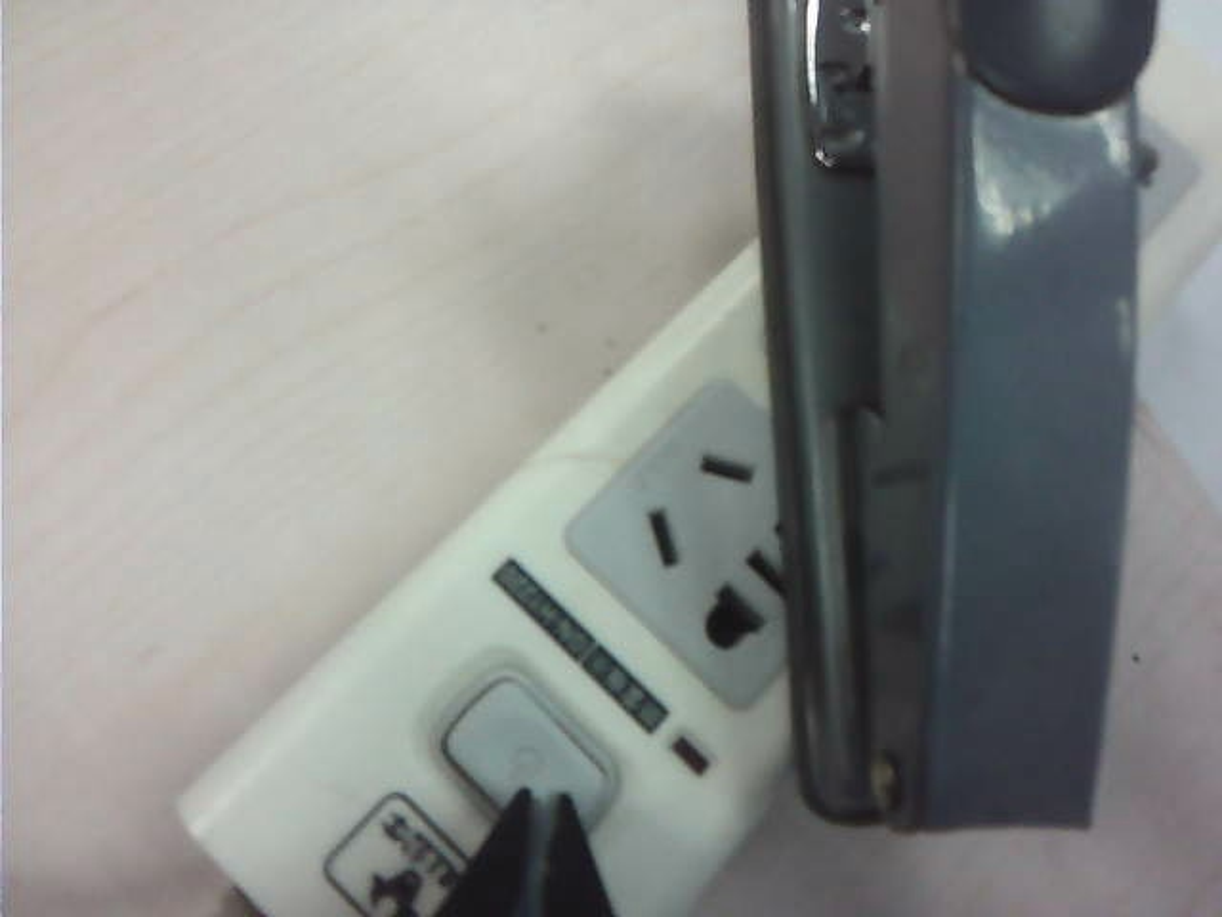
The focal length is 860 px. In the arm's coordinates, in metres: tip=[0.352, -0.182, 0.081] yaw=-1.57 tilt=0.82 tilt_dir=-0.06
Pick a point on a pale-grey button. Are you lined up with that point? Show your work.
Pale-grey button: pixel (520, 734)
Where the gripper would land if lowered straight down: (545, 800)
Error right in the picture: about -0.003 m
Error up in the picture: about 0.008 m
Picture right, in the arm's axes = (cos(yaw), sin(yaw)) = (cos(-1.57), sin(-1.57)) = (0.001, -1.000)
Picture up, in the arm's axes = (-sin(yaw), cos(yaw)) = (1.000, 0.001)
Move = error right * picture right + error up * picture up = -0.003 * (0.001, -1.000) + 0.008 * (1.000, 0.001) = (0.008, 0.003) m
New position = tip + move = (0.352, -0.182) + (0.008, 0.003) = (0.360, -0.179) m
Distance to move = sqrt(0.008^2 + 0.003^2) = 0.009 m
Lined up (within 0.02 m)? 0.009 < 0.02, so yes
